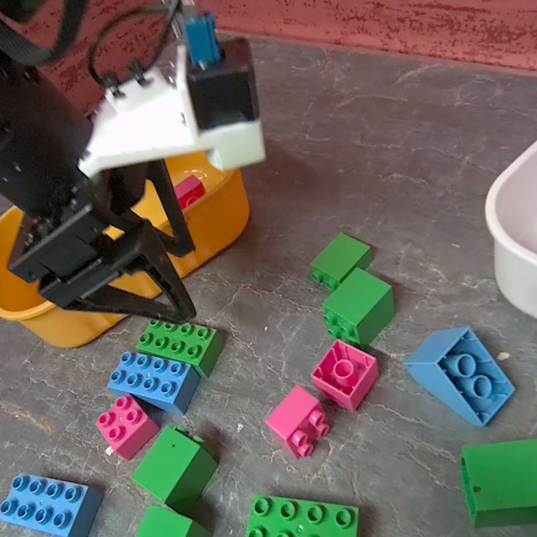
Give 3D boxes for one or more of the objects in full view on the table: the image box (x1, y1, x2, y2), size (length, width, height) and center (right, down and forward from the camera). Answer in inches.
1. blue toy brick: [407, 327, 515, 426]; [2.0, 1.5, 1.5]; [4.6, 2.4, 10.9] in
2. green toy brick: [324, 268, 395, 348]; [1.8, 1.3, 1.2]; [2.5, 1.4, 13.0] in

